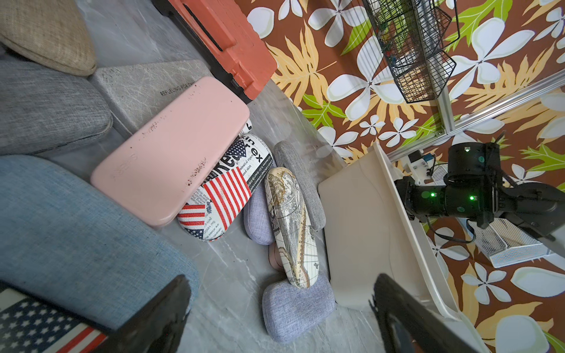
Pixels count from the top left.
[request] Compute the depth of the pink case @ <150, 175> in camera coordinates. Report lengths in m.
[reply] 0.170 metres.
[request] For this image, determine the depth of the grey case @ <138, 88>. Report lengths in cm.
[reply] 20.6 centimetres.
